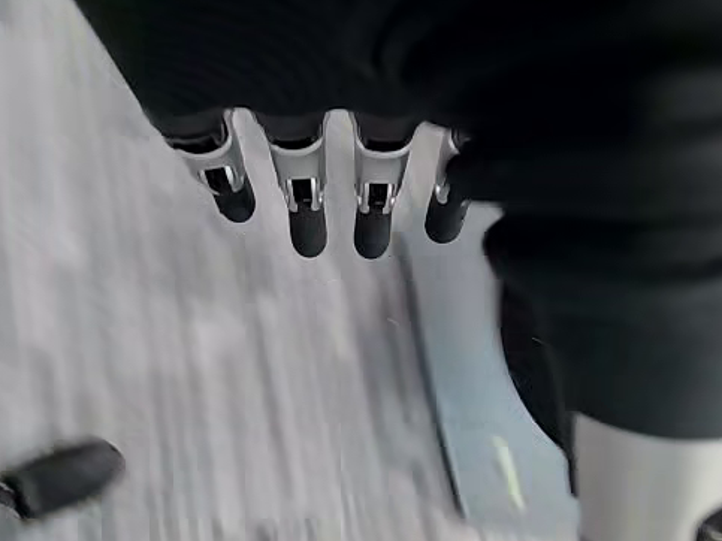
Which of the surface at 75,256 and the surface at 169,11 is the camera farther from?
Farther: the surface at 75,256

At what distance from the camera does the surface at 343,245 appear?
That's 824 millimeters.

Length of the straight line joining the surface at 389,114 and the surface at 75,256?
Close to 605 millimeters.

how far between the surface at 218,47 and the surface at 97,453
I'd say 539 millimeters.

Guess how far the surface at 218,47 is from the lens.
Close to 74 millimeters.

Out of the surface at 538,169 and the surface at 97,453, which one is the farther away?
The surface at 97,453 is further.

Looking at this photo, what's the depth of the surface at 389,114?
The camera is 79 millimeters from the surface at 389,114.

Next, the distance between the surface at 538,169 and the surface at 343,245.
Around 758 millimeters, point to point.

